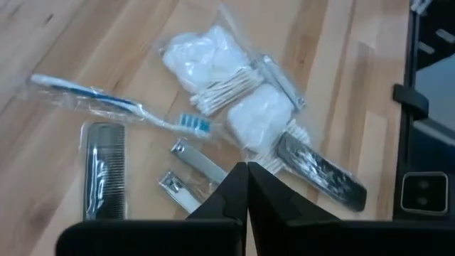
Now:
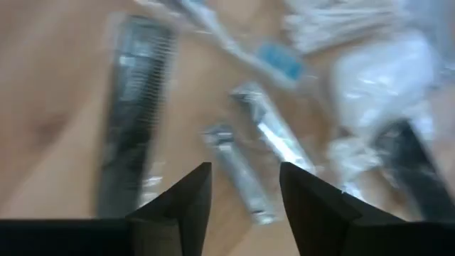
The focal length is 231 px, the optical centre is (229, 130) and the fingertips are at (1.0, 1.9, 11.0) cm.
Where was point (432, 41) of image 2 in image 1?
[280, 87]
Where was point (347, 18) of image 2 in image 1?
[225, 89]
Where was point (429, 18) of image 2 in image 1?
[272, 76]
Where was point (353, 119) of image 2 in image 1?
[251, 142]
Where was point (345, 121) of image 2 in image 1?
[247, 145]
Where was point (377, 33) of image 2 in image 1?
[246, 92]
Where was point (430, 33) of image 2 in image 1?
[277, 83]
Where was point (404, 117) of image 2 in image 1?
[285, 132]
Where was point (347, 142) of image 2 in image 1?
[255, 157]
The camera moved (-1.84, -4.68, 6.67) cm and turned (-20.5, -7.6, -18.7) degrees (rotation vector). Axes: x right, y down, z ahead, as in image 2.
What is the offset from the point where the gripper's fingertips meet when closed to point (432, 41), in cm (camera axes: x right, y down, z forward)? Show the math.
Match in image 1: (280, 87)
Lens distortion: small
Without the rotation = (280, 87) rotated by (20.5, 7.6, 18.7) degrees = (351, 17)
Shift in x = 351 − 432 = -81 px
Pixels from centre = 351 − 229 = 122 px
Depth = (focal length × move right − pixels from centre × move ahead) ÷ shift = (231 × (-1.84) − 122 × 6.67) ÷ (-81) = (-425.04 − 813.74) ÷ (-81) = -1238.78 ÷ (-81) = 15.3 cm
Right of the camera ≈ 13.7 cm
Down from the camera ≈ -5.9 cm
Offset = (right, down, depth) − fingertips = (13.7, -5.9, 15.3) − (1.0, 1.9, 11.0) = (12.7, -7.8, 4.3) cm
Between the fingers? no
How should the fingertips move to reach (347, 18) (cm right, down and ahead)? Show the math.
Match in image 1: (225, 89)
Lens distortion: small
Without the rotation = (225, 89) rotated by (20.5, 7.6, 18.7) degrees = (288, 1)
Shift in x = 288 − 347 = -59 px
Pixels from centre = 288 − 229 = 59 px
Depth = (focal length × move right − pixels from centre × move ahead) ÷ shift = (231 × (-1.84) − 59 × 6.67) ÷ (-59) = (-425.04 − 393.53) ÷ (-59) = -818.57 ÷ (-59) = 13.9 cm
Right of the camera = (x − centre x) × depth ÷ focal length = (347 − 229) × 13.9 ÷ 231 = 7.1 cm
Down from the camera = (y − centre y) × depth ÷ focal length = (18 − 130) × 13.9 ÷ 231 = -6.7 cm
Offset = (right, down, depth) − fingertips = (7.1, -6.7, 13.9) − (1.0, 1.9, 11.0) = (6.1, -8.6, 2.9) cm
Between the fingers? no
